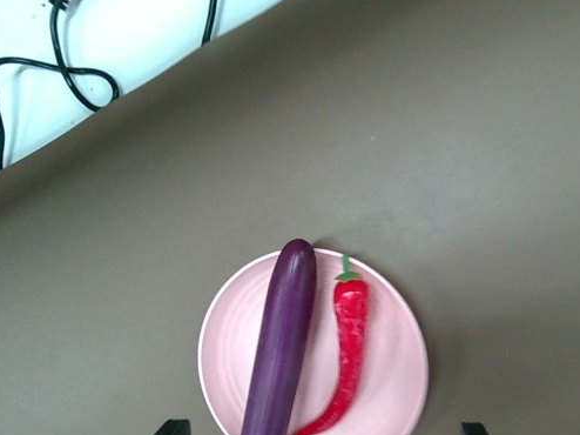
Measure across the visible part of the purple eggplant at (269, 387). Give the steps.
Actual span: about 3.5 cm
Edge pixels: (250, 384), (295, 392)
Apparent span = sqrt((295 - 250)^2 + (392 - 384)^2) = 46 px
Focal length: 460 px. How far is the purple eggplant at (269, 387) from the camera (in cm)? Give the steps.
Depth = focal length * actual span / apparent span = 460 * 3.5 / 46 = 35.0 cm
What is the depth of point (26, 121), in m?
0.44
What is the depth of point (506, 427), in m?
0.37
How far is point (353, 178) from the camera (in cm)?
38.7
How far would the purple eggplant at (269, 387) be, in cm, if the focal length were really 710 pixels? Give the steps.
Depth = focal length * actual span / apparent span = 710 * 3.5 / 46 = 54.0 cm
